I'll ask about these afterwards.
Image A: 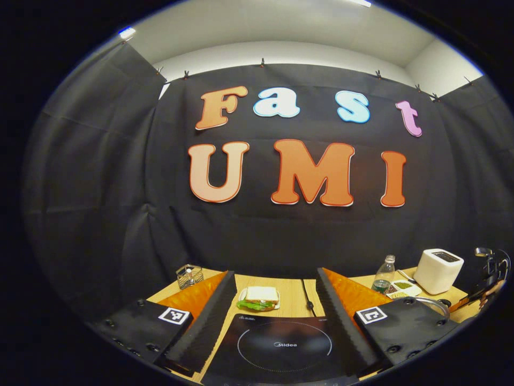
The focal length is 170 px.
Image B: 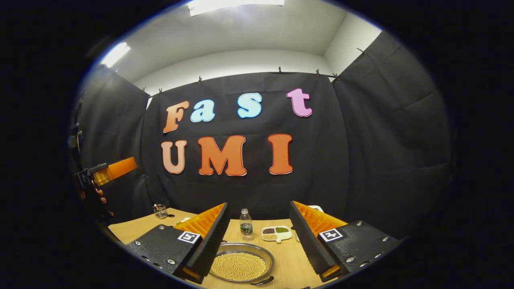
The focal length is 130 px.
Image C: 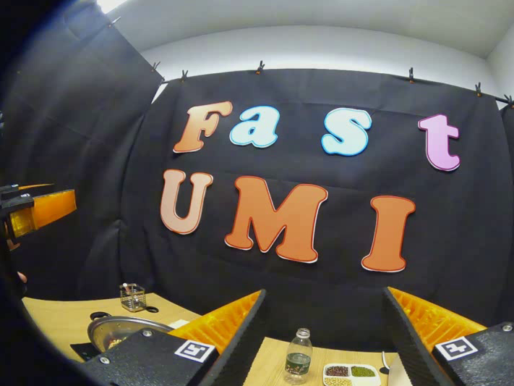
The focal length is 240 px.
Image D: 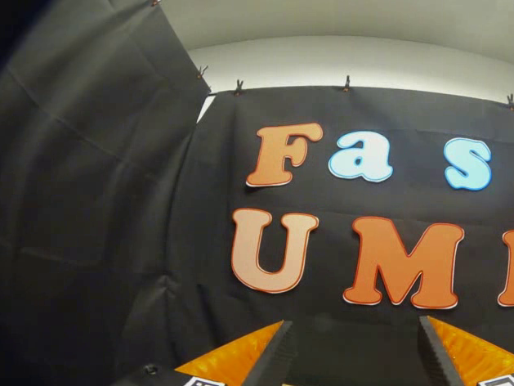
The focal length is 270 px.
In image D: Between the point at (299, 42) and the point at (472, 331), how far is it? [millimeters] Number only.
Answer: 2964
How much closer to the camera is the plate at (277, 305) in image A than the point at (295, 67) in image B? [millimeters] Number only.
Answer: 921
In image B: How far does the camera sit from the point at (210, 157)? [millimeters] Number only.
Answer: 868
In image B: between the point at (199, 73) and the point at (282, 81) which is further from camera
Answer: point at (199, 73)
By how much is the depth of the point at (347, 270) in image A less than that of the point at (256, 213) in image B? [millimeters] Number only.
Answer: 166
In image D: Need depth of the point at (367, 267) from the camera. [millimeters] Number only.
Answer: 699
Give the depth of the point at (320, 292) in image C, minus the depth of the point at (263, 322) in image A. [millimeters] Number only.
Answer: 396
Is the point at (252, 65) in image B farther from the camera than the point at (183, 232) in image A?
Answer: yes
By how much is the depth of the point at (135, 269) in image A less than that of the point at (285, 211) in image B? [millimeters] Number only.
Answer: 187
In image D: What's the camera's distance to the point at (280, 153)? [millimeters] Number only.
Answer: 975
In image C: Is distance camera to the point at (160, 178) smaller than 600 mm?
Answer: no
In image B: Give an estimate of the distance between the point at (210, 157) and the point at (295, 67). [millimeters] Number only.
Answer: 1601
